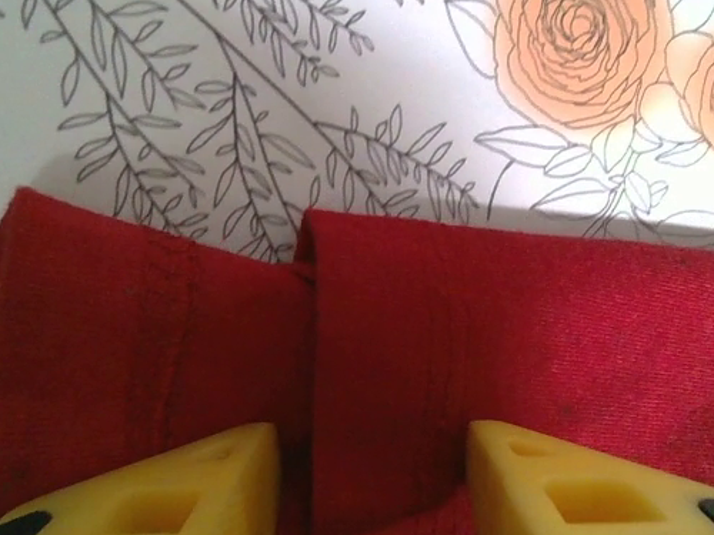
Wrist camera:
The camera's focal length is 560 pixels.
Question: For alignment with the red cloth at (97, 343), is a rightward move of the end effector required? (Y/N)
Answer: N

